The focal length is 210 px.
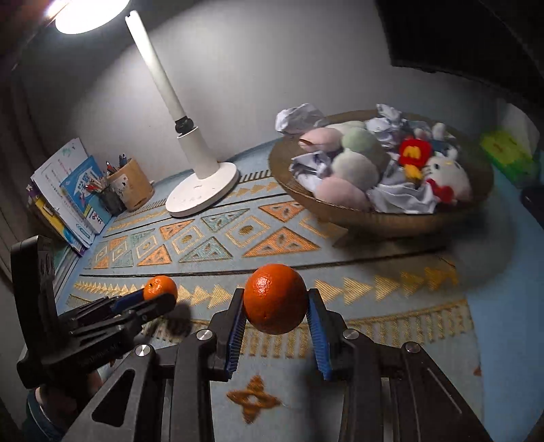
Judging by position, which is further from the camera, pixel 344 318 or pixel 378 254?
pixel 378 254

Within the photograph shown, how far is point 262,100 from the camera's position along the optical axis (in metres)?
0.32

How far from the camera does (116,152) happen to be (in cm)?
43.1

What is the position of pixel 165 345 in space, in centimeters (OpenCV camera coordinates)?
(-11.9, 11.6, 18.7)

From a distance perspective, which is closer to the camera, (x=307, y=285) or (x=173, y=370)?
(x=173, y=370)

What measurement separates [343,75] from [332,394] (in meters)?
0.42

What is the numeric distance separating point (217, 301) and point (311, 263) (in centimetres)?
10.5

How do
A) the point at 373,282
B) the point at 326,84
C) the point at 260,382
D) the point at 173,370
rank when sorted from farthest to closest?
the point at 326,84 → the point at 373,282 → the point at 260,382 → the point at 173,370

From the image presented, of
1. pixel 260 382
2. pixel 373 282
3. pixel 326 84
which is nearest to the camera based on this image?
pixel 260 382

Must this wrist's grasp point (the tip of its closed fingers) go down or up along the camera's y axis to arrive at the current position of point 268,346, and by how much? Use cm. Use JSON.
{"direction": "down", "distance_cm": 5.4}

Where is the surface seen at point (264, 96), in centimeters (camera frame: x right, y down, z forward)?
(-1.7, -25.5, 31.4)

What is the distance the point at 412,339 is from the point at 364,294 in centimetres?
6.0

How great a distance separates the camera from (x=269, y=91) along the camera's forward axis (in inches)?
12.01

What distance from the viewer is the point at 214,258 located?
255mm

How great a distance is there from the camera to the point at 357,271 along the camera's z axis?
18.3cm

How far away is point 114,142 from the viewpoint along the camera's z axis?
40.9 cm

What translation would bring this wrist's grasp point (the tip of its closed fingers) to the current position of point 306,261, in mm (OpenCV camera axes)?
(32, -14, 81)

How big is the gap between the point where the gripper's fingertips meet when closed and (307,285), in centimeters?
6.9

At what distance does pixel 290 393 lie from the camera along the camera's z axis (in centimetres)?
12.8

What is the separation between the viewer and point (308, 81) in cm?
28.0

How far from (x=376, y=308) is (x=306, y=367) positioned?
7.4cm

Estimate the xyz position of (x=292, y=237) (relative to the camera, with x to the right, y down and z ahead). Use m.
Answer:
(0.022, -0.002, 0.240)

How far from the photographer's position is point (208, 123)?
368 mm

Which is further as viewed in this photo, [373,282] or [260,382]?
[373,282]

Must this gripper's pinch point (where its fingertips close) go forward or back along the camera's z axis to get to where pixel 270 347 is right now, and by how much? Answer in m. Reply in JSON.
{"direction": "forward", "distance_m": 0.031}

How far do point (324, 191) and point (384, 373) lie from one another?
0.490 ft

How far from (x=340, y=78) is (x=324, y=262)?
1.004 feet
